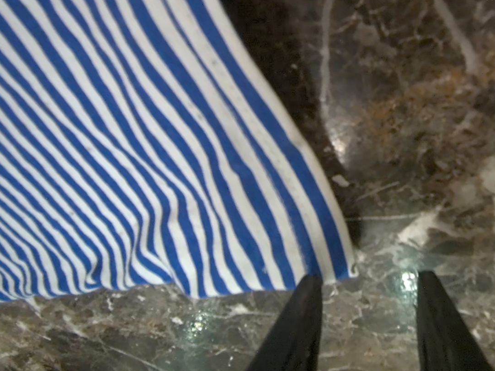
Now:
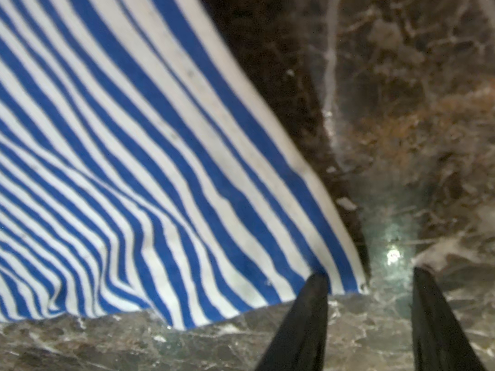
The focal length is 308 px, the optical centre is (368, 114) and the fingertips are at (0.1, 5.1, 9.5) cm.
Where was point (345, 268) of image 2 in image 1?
[336, 248]
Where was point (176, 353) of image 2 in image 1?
[191, 336]
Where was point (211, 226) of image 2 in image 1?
[223, 200]
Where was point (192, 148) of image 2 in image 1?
[213, 127]
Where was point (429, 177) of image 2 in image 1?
[408, 154]
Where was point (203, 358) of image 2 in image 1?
[215, 342]
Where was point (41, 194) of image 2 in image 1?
[91, 174]
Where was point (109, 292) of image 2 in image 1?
[139, 263]
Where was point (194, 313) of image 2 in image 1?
[207, 283]
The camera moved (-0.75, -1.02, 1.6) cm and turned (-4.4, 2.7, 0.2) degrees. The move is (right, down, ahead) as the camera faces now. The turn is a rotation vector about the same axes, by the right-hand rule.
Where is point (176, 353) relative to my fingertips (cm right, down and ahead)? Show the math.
Match in image 1: (191, 336)
Lens distortion: small
With the camera's turn undone = (191, 336) rotated by (4.4, -2.7, -0.2) degrees = (182, 308)
Disparity in y = 308 - 353 = -45 px
Pixels from centre = 308 - 114 = 194 px
Depth = (focal length * move down - pixels from centre * move ahead) / disparity = (308 * (-1.02) - 194 * 1.6) / (-45) = (-314.16 - 310.4) / (-45) = -624.56 / (-45) = 13.9 cm
Right of the camera: about -8.7 cm
Down from the camera: about 10.1 cm
From the fingertips = (right, down, depth) - fingertips = (-8.7, 10.1, 13.9) - (0.1, 5.1, 9.5) = (-8.8, 5.0, 4.4) cm
Between the fingers? no
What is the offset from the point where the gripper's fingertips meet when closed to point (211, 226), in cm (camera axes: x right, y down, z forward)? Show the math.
Match in image 1: (223, 200)
Lens distortion: small
With the camera's turn undone = (223, 200) rotated by (4.4, -2.7, -0.2) degrees = (208, 177)
Disparity in y = 177 - 226 = -49 px
Pixels from centre = 177 - 114 = 63 px
Depth = (focal length * move down - pixels from centre * move ahead) / disparity = (308 * (-1.02) - 63 * 1.6) / (-49) = (-314.16 - 100.8) / (-49) = -414.96 / (-49) = 8.5 cm
Right of the camera: about -4.3 cm
Down from the camera: about 2.9 cm
From the fingertips = (right, down, depth) - fingertips = (-4.3, 2.9, 8.5) - (0.1, 5.1, 9.5) = (-4.4, -2.2, -1.0) cm
Between the fingers? no
